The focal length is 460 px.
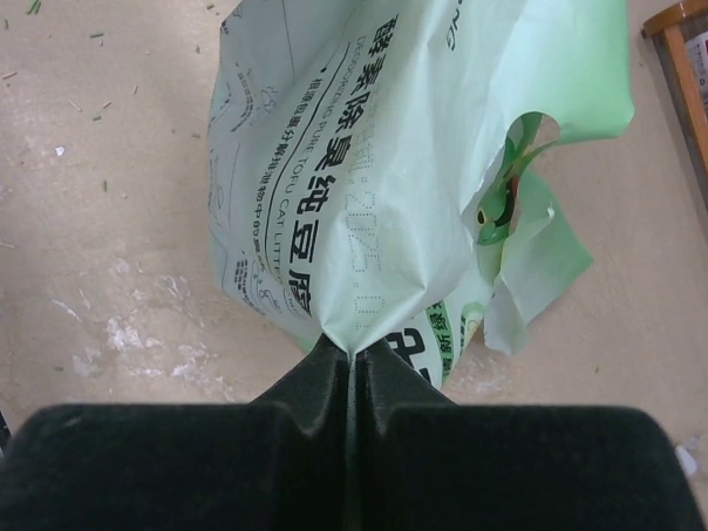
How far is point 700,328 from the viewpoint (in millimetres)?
359

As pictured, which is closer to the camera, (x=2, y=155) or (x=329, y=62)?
(x=329, y=62)

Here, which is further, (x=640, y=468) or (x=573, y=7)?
(x=573, y=7)

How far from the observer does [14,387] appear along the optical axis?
0.292 m

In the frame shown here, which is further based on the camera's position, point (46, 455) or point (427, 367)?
point (427, 367)

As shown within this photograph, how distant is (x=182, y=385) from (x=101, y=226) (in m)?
0.116

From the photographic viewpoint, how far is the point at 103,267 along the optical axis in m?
0.298

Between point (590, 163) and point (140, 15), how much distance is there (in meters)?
0.330

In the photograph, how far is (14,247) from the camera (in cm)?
29.1

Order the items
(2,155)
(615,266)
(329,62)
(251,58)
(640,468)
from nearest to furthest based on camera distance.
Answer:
(640,468) → (329,62) → (251,58) → (2,155) → (615,266)

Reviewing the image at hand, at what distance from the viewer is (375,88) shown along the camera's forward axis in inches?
4.82

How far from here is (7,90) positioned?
0.289 metres

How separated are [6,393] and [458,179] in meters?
0.320

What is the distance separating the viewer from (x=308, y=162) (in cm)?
13.0

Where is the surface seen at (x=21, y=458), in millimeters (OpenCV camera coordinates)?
(-24, 14, 33)

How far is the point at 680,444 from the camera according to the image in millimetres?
358

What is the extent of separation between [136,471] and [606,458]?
3.3 cm

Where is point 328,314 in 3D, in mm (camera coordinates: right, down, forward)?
(-6, 12, 110)

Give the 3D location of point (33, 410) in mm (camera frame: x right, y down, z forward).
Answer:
(-208, 94, 294)

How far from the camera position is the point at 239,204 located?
6.12 inches

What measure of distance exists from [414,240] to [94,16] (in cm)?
30.1

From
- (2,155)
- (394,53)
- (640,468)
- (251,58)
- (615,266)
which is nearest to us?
(640,468)

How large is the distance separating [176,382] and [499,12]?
11.04 inches
